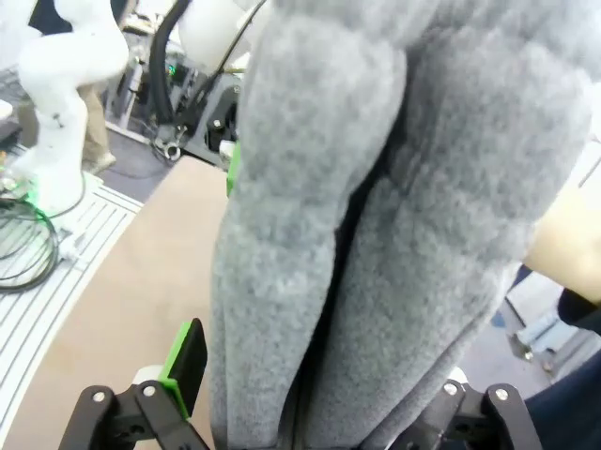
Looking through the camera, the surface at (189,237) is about 60.1 cm away.
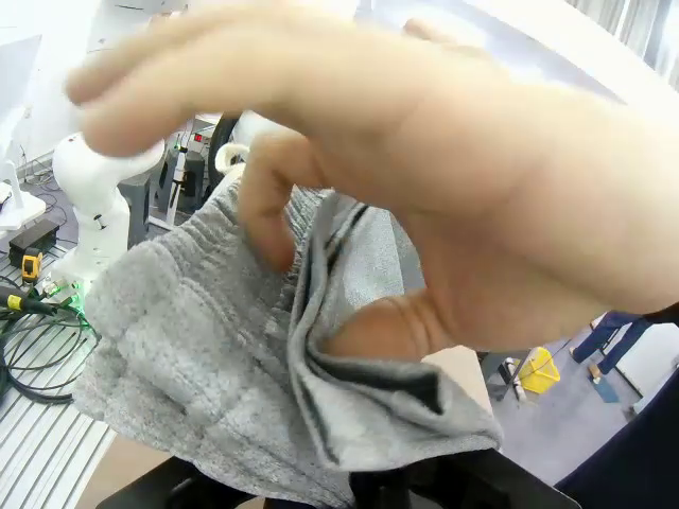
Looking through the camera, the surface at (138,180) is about 198.7 cm away.
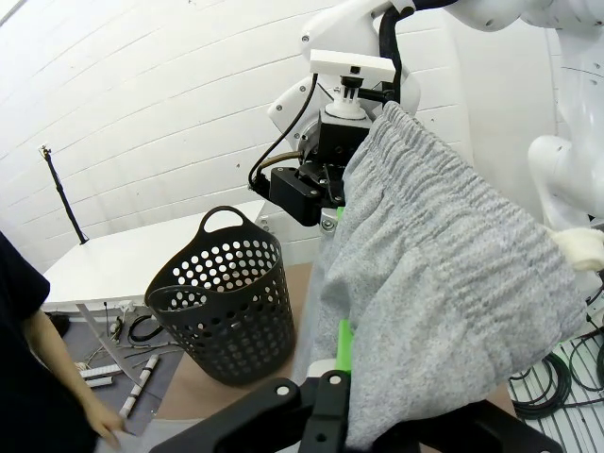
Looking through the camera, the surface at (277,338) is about 54.6 cm away.
